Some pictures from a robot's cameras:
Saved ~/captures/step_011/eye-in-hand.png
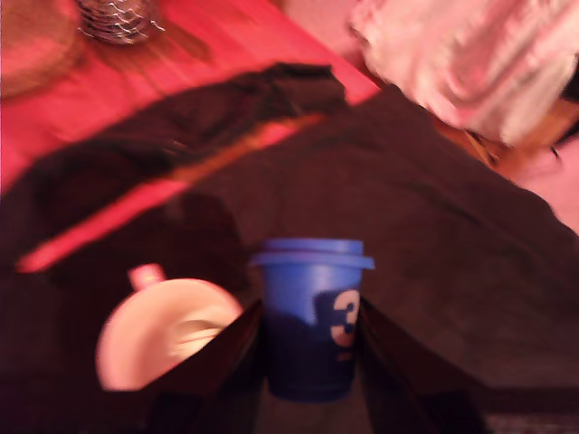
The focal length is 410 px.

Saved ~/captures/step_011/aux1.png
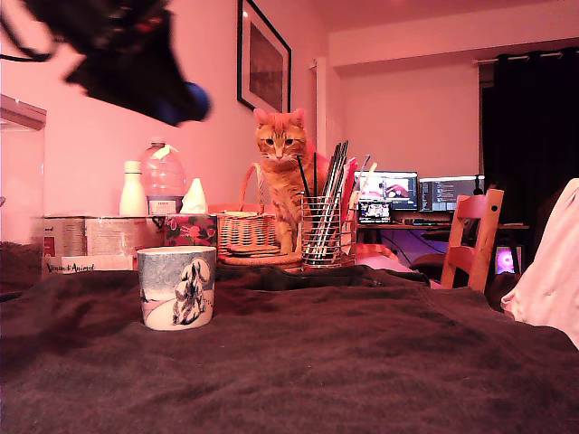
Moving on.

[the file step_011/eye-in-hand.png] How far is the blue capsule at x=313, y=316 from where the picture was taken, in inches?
4
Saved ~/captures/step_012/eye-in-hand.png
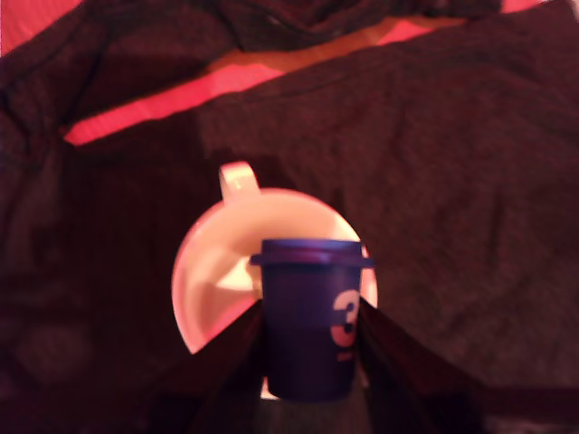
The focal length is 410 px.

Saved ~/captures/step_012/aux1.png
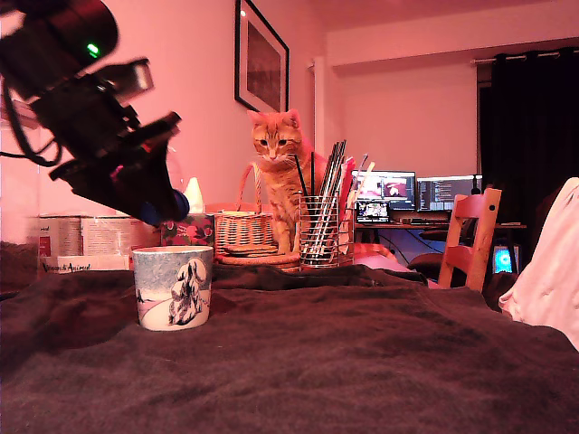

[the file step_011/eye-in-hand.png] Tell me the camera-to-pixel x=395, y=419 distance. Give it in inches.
3
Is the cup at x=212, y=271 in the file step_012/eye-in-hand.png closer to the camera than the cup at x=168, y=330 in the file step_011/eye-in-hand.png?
yes
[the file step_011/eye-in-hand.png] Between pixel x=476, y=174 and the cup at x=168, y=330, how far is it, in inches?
13
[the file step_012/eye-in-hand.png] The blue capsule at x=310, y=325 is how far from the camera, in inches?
4
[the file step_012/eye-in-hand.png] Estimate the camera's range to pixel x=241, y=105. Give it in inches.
11
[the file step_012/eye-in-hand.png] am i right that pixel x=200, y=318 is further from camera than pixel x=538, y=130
no
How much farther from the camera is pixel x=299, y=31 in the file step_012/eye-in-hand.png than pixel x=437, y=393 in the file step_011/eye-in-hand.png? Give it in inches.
8
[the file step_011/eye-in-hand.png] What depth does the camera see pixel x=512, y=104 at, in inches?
20
